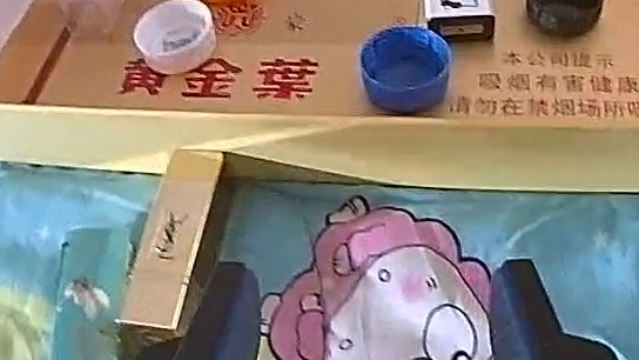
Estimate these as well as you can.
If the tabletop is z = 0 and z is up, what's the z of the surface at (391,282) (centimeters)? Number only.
0.0
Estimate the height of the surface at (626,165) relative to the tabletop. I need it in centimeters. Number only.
1.6
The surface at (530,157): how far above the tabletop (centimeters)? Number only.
1.9
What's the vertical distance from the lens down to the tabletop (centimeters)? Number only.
18.2
